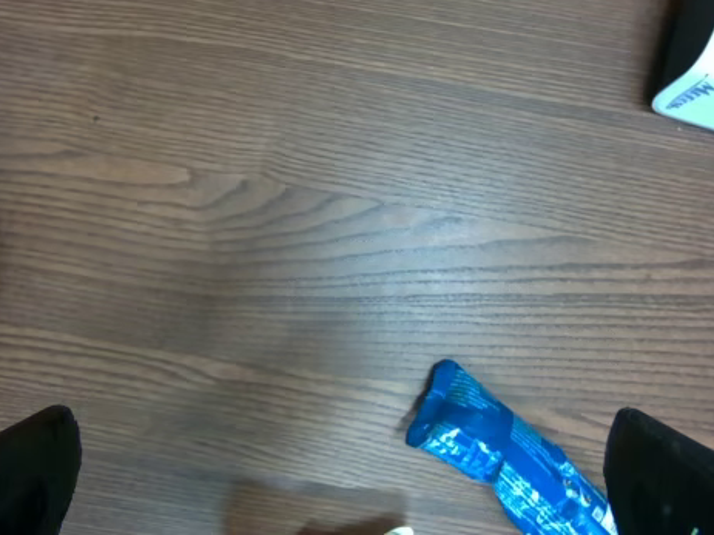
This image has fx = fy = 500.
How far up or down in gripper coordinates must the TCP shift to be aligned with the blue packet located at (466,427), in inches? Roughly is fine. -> Go 6 in down.
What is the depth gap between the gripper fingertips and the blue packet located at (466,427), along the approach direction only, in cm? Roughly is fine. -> 16 cm ahead.
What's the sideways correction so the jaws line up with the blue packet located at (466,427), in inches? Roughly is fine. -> Should be 3 in right.
